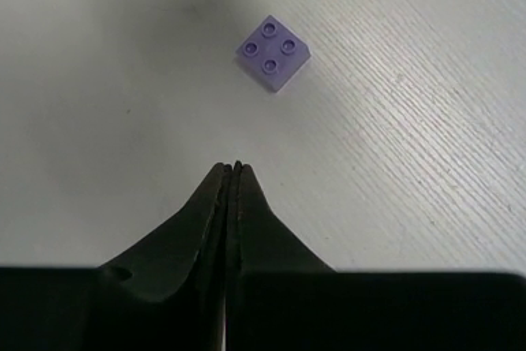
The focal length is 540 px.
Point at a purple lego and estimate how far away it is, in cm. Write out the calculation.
Location: (272, 53)
Edge pixels: (251, 34), (294, 74)
Size in pixels = √((294 - 251)² + (74 - 34)²) = 59 px
Actual size ≈ 3.5 cm
Depth = focal length · actual size / size in pixels = 540 · 3.5 / 59 = 32.0 cm
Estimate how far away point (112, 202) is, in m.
0.339
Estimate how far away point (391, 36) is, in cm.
32.6
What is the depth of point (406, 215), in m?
0.305
